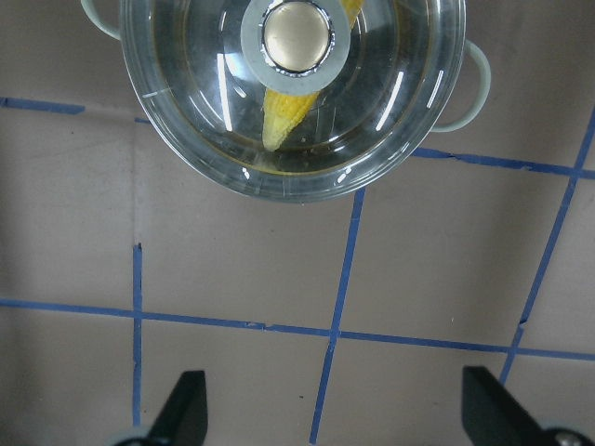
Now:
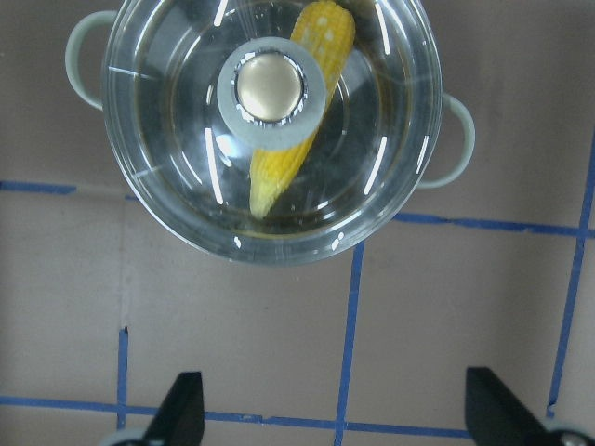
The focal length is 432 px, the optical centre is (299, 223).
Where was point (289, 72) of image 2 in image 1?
[318, 23]
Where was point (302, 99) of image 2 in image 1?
[328, 51]
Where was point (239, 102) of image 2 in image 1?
[264, 47]
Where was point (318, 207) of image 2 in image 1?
[329, 140]
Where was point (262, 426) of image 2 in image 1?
[265, 332]
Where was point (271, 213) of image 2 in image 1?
[282, 146]
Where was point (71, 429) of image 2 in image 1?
[92, 331]
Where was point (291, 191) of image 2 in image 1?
[303, 125]
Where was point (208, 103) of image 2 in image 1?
[222, 29]
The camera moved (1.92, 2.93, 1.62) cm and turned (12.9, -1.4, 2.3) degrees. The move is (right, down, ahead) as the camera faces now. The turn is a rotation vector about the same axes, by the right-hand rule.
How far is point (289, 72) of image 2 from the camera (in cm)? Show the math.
In image 1: (318, 23)
Lens distortion: small
Without the rotation = (318, 23) rotated by (-12.9, 1.4, -2.3) degrees = (321, 131)
Parallax in y = 131 - 72 = 59 px
Pixels from centre = 131 - 223 = -92 px
Depth = (focal length · move down - pixels from centre · move ahead) / parallax = (432 · 2.93 - (-92) · 1.62) / 59 = (1265.76 - (-149.04)) / 59 = 1414.8 / 59 = 24.0 cm
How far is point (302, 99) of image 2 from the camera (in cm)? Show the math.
In image 1: (328, 51)
Lens distortion: small
Without the rotation = (328, 51) rotated by (-12.9, 1.4, -2.3) degrees = (332, 155)
Parallax in y = 155 - 99 = 56 px
Pixels from centre = 155 - 223 = -68 px
Depth = (focal length · move down - pixels from centre · move ahead) / parallax = (432 · 2.93 - (-68) · 1.62) / 56 = (1265.76 - (-110.16)) / 56 = 1375.92 / 56 = 24.6 cm
